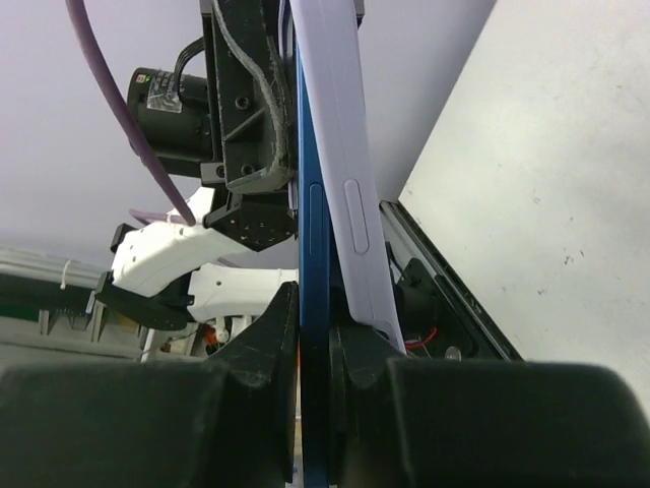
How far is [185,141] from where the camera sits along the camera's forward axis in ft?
0.841

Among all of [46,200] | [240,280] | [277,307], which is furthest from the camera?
[46,200]

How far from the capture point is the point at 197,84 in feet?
0.834

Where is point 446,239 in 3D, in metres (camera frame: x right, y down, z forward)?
(0.180, -0.005, 0.584)

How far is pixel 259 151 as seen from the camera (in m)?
0.175

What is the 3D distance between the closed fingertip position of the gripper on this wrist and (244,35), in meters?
0.105

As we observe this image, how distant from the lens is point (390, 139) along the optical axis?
0.743 meters

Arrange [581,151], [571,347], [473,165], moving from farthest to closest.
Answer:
[473,165] → [581,151] → [571,347]

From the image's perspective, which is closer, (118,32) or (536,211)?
(536,211)

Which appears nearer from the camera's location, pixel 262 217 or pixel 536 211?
pixel 262 217

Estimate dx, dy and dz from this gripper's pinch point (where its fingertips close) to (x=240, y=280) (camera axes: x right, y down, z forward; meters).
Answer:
(-0.101, 0.028, 0.352)

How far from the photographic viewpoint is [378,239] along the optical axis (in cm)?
9.6

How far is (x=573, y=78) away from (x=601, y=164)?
118 millimetres

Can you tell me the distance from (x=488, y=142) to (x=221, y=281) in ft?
1.314

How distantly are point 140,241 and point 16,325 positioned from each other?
9.731 ft

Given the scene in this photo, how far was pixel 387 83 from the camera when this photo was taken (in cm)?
68.9

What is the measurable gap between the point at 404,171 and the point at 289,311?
2.331 ft

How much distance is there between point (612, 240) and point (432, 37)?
463mm

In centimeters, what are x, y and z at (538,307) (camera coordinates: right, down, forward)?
(22.3, 6.7, 41.1)

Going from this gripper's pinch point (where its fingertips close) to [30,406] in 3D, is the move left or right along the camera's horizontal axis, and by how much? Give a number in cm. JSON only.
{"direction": "left", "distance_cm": 2.0}

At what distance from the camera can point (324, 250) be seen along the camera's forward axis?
99 mm

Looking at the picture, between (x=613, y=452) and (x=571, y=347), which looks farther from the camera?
(x=571, y=347)

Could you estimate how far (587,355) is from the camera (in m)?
0.353

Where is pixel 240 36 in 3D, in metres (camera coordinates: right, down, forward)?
(-0.033, -0.082, 0.158)

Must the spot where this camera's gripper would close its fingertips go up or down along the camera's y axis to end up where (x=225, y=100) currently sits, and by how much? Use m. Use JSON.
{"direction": "up", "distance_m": 0.081}

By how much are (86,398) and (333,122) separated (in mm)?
72

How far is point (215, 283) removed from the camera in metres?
0.498
